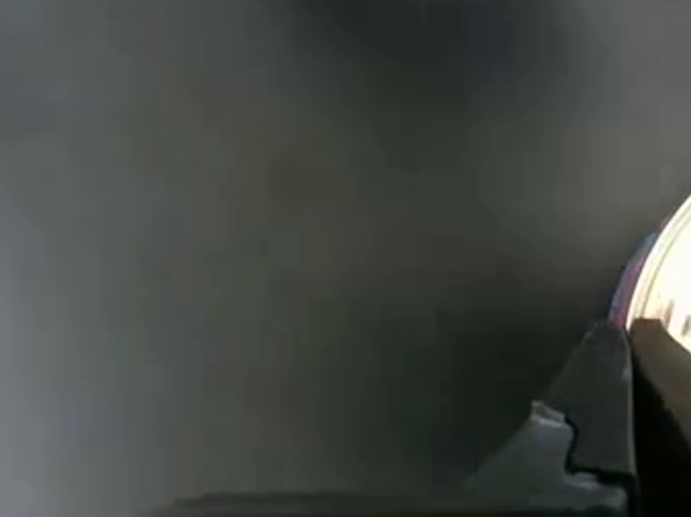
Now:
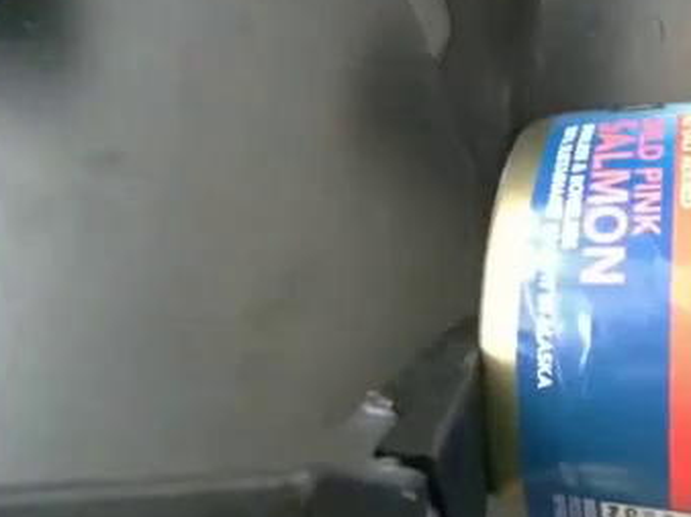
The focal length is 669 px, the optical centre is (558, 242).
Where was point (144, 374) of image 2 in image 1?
[157, 312]
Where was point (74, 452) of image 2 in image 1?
[113, 420]
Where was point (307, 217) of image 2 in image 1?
[273, 81]
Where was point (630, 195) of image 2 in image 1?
out of view
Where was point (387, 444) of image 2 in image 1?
on the gripper
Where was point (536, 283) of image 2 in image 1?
out of view
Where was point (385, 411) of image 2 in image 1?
on the gripper
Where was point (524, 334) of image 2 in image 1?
moved
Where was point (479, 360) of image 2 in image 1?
on the gripper
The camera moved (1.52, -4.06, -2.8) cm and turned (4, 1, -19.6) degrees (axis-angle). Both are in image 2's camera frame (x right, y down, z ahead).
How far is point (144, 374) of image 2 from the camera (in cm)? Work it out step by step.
In image 1: (157, 312)
Lens distortion: small
Without the rotation = (157, 312) rotated by (-4, -1, 19.6) degrees = (132, 217)
Shift in y = 217 − 374 = -157 px
Pixels from centre = 217 − 242 = -25 px
Depth = (focal length × move down − pixels from centre × move ahead) ÷ shift = (669 × (-4.06) − (-25) × (-2.8)) ÷ (-157) = (-2716.14 − 70) ÷ (-157) = -2786.14 ÷ (-157) = 17.7 cm
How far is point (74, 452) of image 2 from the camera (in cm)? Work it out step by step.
In image 1: (113, 420)
Lens distortion: small
Without the rotation = (113, 420) rotated by (-4, -1, 19.6) degrees = (47, 305)
Shift in y = 305 − 452 = -147 px
Pixels from centre = 305 − 242 = 63 px
Depth = (focal length × move down − pixels from centre × move ahead) ÷ shift = (669 × (-4.06) − 63 × (-2.8)) ÷ (-147) = (-2716.14 − (-176.4)) ÷ (-147) = -2539.74 ÷ (-147) = 17.3 cm
